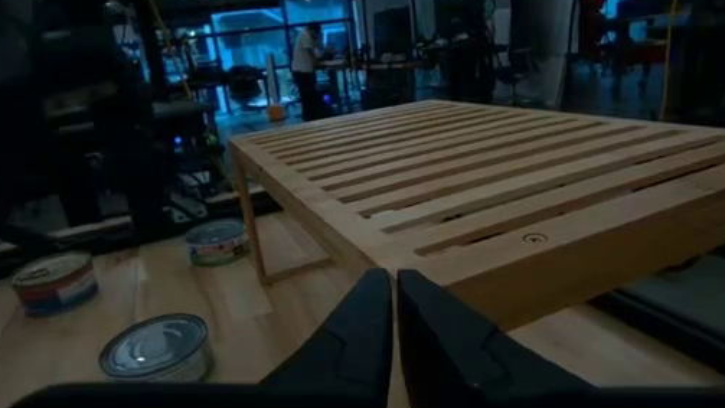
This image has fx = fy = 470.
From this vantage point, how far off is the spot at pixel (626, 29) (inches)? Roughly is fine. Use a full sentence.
The spot at pixel (626, 29) sits 136in from the camera.
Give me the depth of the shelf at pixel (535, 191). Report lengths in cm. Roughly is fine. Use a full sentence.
The shelf at pixel (535, 191) is at a depth of 23cm.
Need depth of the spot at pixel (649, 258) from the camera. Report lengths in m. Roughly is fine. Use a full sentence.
In this image, the depth of the spot at pixel (649, 258) is roughly 0.19m.
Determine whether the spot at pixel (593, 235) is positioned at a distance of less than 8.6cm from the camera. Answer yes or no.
no
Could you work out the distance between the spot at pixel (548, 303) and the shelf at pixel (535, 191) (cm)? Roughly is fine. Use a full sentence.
The distance from the spot at pixel (548, 303) to the shelf at pixel (535, 191) is 7cm.
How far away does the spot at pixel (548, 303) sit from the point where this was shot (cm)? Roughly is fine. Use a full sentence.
Seen from the camera, the spot at pixel (548, 303) lies at a depth of 17cm.
